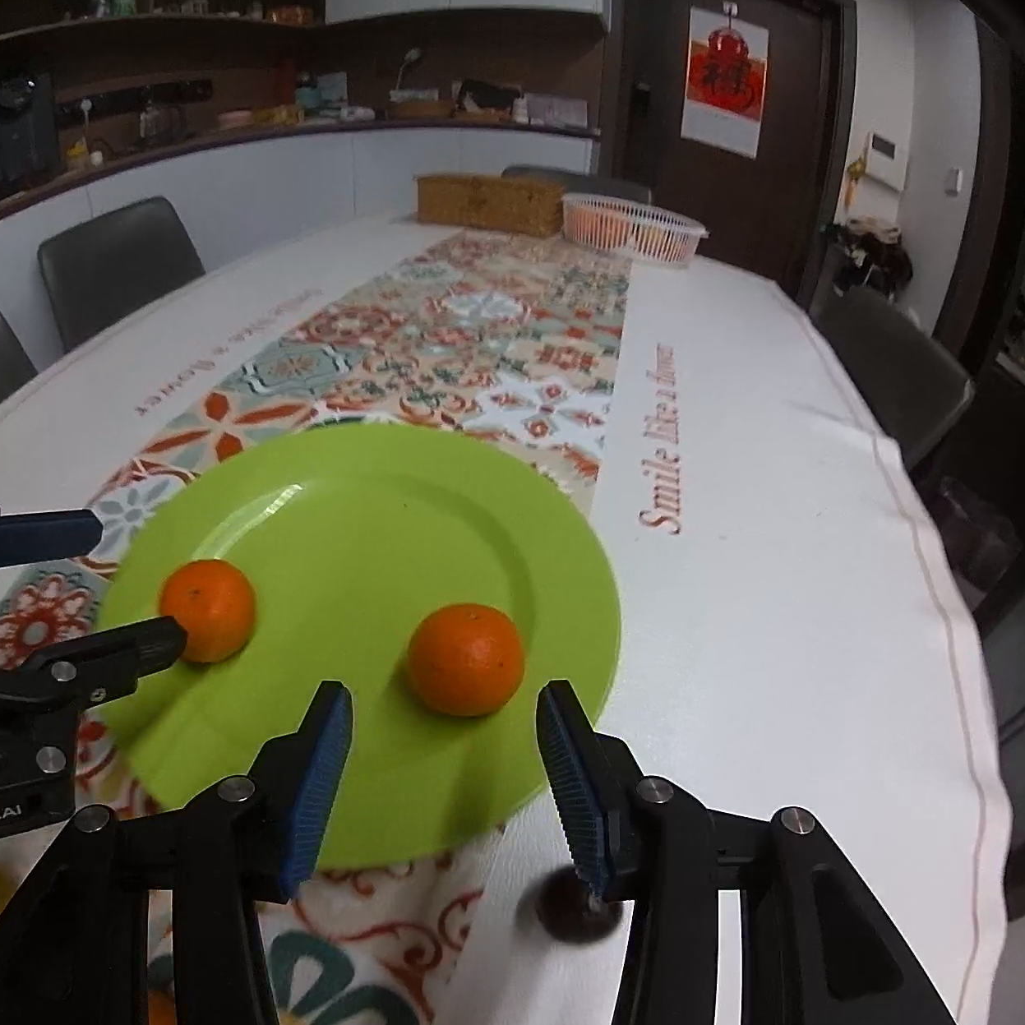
- Moving the green plate at pixel (357, 530) away from the photo's centre by pushing: which side is the pusher on, left or right?
- Right.
- Pulling the green plate at pixel (357, 530) to centre it in the picture: is the leading edge its left or right side?
- Right.
